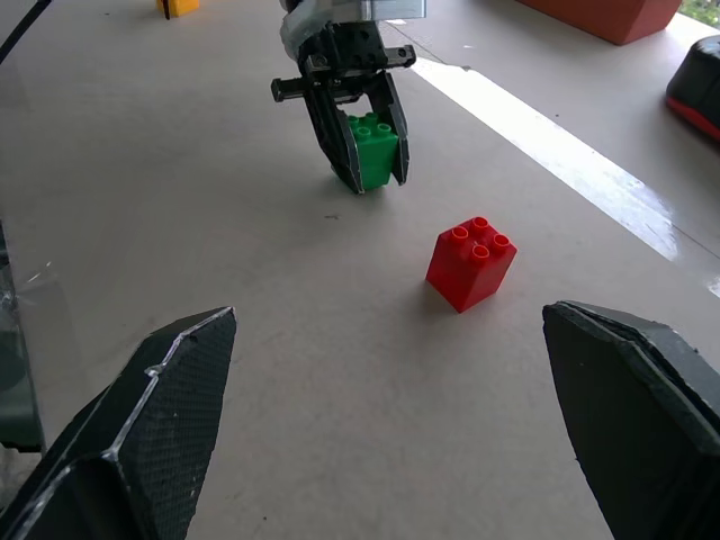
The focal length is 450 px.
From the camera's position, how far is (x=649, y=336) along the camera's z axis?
0.233 feet

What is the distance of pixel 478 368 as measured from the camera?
22.3 centimetres

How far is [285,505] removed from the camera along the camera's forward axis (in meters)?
0.18

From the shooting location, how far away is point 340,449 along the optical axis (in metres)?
0.19

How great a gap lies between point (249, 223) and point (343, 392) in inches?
4.97

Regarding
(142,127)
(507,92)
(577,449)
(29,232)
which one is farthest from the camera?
(507,92)

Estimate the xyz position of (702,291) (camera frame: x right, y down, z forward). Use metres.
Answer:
(0.212, 0.013, 0.267)

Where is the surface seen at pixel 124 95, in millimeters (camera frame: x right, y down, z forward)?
(-191, -146, 365)

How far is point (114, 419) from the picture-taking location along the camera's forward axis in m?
0.06

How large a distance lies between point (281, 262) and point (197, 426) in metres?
0.18

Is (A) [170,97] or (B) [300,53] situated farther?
(A) [170,97]

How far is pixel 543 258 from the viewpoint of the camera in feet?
0.91

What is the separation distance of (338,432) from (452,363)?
0.07m

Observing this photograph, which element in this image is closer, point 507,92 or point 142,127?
point 142,127

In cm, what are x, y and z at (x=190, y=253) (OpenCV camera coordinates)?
(-9.6, -1.0, 25.9)

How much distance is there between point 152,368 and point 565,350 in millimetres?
76

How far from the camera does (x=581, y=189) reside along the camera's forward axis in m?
0.32

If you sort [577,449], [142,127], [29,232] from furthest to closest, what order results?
[142,127], [29,232], [577,449]

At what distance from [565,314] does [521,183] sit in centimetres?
25.5

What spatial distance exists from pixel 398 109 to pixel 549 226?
0.13 metres

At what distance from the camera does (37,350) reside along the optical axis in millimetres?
215

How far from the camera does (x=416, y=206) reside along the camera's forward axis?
0.30 m
